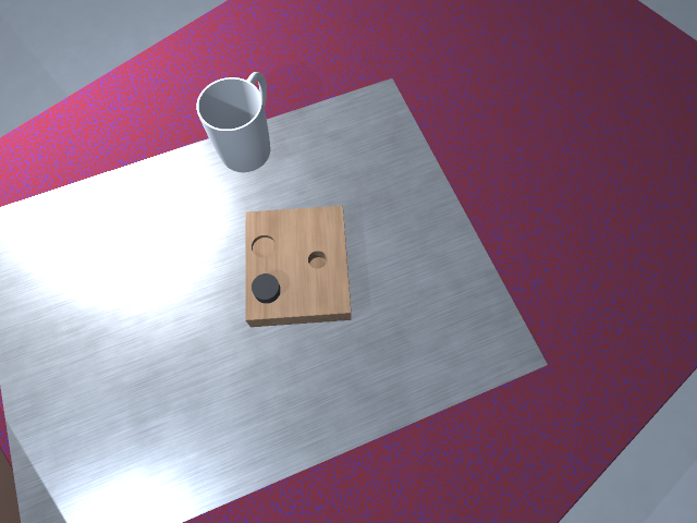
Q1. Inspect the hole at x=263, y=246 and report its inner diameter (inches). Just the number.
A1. 1

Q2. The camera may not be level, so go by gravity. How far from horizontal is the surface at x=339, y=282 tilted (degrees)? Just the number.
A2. 0

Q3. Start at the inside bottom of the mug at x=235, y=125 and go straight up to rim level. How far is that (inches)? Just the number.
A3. 4

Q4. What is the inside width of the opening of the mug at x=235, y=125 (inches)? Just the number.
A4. 3

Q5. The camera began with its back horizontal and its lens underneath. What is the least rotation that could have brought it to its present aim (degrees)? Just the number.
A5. 21

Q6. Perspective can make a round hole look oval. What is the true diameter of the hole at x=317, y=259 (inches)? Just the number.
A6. 1

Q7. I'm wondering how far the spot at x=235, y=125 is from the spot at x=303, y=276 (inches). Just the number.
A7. 10

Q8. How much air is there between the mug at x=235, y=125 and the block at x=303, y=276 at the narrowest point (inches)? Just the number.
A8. 3

